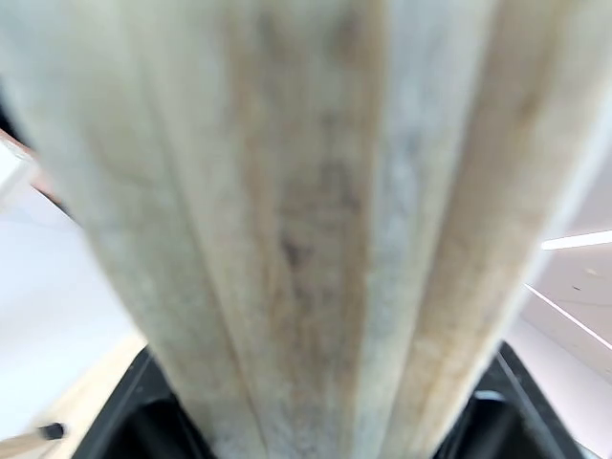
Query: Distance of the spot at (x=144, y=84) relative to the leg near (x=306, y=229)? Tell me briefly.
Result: About 2.7 cm.
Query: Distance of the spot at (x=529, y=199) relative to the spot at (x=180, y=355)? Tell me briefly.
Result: About 6.0 cm.
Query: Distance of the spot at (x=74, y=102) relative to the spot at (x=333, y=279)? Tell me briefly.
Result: About 4.1 cm.
